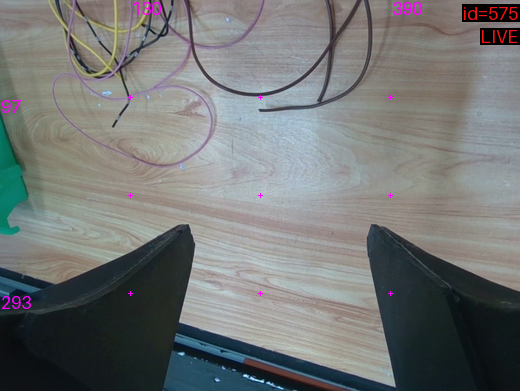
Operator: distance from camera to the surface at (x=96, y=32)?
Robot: ~9.8in.
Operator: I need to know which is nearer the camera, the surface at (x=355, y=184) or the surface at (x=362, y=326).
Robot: The surface at (x=355, y=184).
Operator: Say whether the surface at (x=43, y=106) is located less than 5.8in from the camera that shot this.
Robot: No.
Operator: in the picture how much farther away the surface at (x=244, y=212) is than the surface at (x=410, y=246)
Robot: ~5.7in.
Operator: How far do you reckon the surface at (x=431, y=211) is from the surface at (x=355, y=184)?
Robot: ~1.8in.
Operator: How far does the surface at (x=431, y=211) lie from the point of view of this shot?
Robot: ~7.9in.
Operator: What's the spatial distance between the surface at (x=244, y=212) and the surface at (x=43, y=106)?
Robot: ~7.6in.
